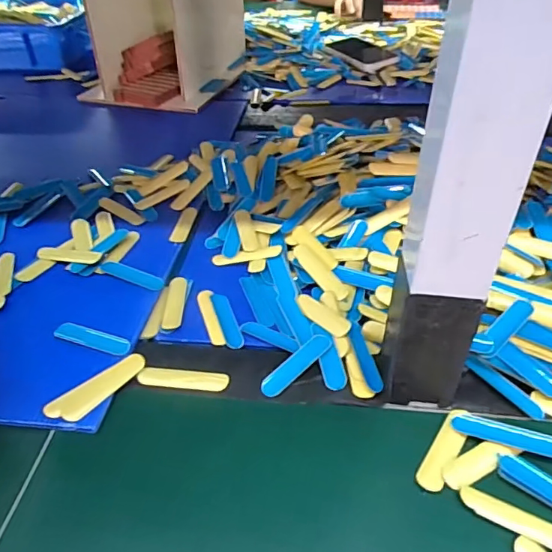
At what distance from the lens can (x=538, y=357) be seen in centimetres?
33.4

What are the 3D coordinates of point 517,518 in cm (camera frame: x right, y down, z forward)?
(12.8, 12.9, 26.2)

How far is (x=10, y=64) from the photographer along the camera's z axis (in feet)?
3.035

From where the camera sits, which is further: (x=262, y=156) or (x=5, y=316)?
(x=262, y=156)

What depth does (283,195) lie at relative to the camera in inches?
20.19

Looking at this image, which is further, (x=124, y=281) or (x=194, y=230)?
(x=194, y=230)

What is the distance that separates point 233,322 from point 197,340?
0.031 meters

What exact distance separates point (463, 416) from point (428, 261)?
4.76 inches

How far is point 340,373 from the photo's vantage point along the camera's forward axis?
1.103 feet

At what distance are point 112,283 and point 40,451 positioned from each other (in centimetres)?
15.6

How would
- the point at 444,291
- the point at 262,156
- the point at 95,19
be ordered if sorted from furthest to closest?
the point at 95,19 → the point at 262,156 → the point at 444,291

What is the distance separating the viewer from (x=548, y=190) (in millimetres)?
443

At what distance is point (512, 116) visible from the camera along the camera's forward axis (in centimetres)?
19.5

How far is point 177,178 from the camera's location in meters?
0.531

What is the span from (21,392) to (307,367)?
21.1 centimetres

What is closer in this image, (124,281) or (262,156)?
(124,281)

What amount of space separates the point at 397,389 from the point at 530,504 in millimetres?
92

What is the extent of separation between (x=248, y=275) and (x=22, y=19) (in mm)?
918

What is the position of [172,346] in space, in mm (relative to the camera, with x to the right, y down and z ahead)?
(-78, 53, 372)

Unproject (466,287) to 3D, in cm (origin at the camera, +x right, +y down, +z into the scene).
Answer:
(9.8, 0.6, 25.4)

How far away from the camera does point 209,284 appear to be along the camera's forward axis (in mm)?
423

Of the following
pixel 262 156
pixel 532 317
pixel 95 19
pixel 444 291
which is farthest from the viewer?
pixel 95 19

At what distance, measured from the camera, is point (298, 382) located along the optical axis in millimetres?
337
